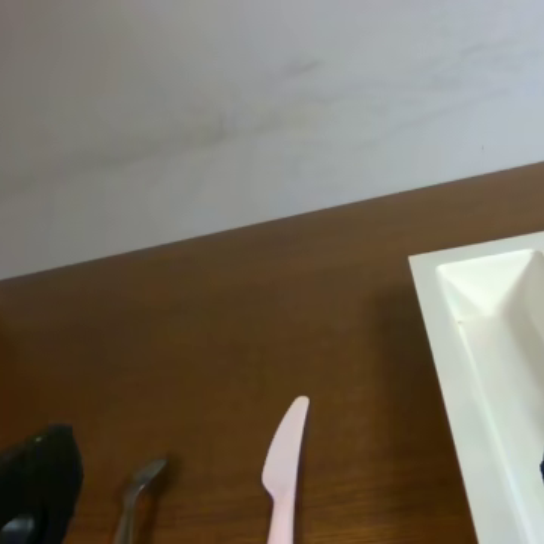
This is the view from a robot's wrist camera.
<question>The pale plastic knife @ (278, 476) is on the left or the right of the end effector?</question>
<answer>left</answer>
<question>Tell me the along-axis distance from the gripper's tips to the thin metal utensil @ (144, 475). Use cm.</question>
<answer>15.0</answer>
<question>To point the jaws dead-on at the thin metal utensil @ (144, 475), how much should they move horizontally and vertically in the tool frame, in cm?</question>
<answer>left 10.8, down 17.8</answer>
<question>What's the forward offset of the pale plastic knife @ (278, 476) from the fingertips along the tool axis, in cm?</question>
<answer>13.7</answer>
